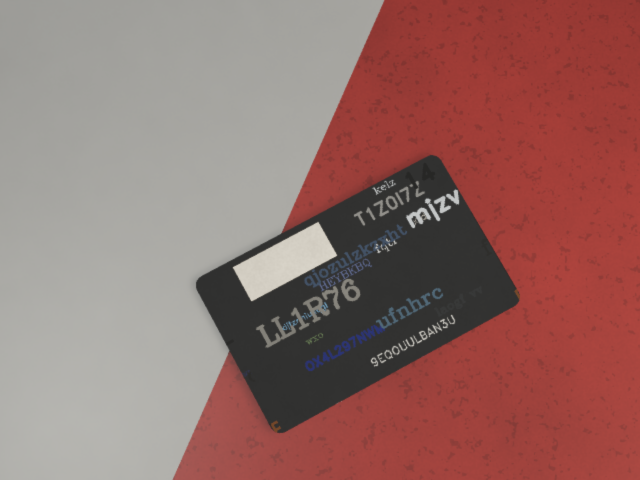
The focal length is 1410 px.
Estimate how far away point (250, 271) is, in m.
0.43
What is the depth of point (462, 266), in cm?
43.1
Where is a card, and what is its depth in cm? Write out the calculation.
Location: (356, 293)
Opposite edges: (234, 358), (479, 226)
Size in pixels = √((479 − 234)² + (358 − 226)²) = 278 px
Actual size ≈ 8.5 cm
Distance from the camera = focal length × actual size ÷ size in pixels = 1410 × 8.5 ÷ 278 = 43.1 cm
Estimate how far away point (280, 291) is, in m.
0.43
